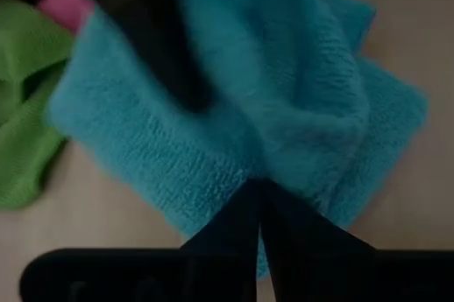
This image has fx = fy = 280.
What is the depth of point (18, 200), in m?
0.16
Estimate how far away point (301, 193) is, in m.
0.10
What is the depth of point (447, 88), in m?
0.11
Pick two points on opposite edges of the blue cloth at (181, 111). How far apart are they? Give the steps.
True size: about 15.8 cm
Endpoints: (50, 111), (425, 111)
Size in pixels = 425 - 50 = 375 px
